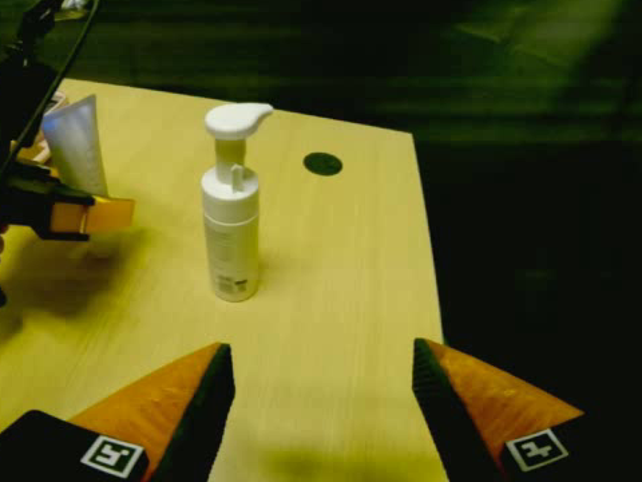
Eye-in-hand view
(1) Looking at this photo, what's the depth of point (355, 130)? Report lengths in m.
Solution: It's about 0.703 meters away.
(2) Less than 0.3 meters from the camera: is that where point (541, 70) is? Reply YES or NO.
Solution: NO
